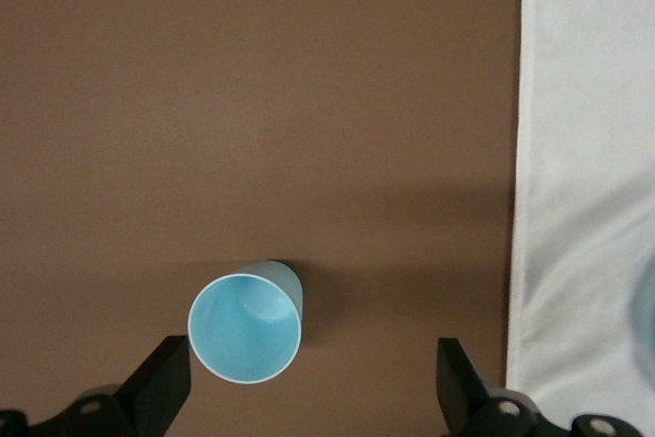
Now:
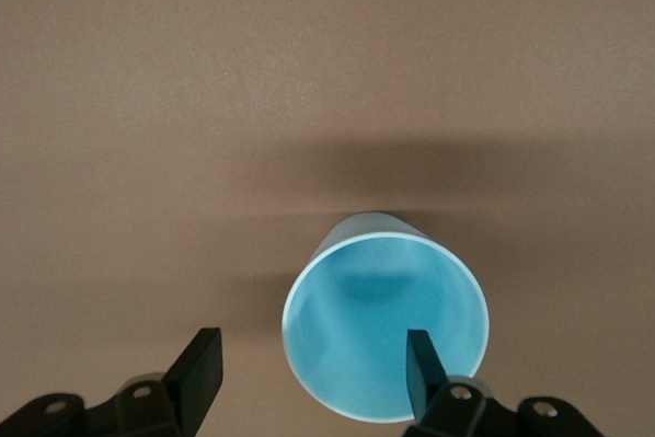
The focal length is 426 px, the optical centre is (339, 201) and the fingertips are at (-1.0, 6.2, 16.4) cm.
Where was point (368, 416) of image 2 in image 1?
[238, 379]
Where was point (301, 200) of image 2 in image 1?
[227, 250]
